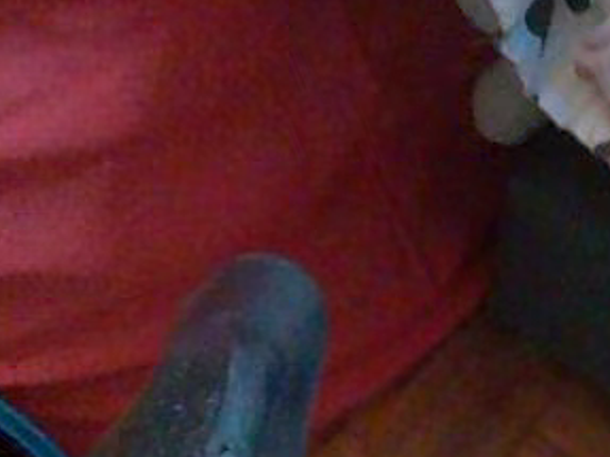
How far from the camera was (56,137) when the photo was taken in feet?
1.072

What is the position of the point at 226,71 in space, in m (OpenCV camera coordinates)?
(-0.032, -0.064, 0.357)

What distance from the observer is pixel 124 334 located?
16.50 inches

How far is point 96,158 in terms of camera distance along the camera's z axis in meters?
0.345

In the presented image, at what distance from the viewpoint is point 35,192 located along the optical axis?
0.338 metres

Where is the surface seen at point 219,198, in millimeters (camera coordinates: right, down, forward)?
(-39, -13, 401)

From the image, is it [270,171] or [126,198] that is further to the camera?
[270,171]

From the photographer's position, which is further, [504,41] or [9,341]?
[9,341]

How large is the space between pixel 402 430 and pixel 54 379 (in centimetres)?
29.8

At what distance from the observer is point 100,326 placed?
1.339 ft

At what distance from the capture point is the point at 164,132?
1.170 feet

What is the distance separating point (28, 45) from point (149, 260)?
129mm

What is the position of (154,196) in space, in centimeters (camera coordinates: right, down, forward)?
(-6.4, -1.3, 37.6)

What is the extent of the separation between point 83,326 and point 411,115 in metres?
0.197

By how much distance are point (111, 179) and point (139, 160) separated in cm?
1.3

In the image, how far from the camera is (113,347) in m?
0.421

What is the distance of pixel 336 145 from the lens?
17.01 inches

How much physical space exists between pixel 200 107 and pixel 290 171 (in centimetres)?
7.3

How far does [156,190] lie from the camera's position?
0.373m

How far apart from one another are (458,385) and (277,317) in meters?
0.576
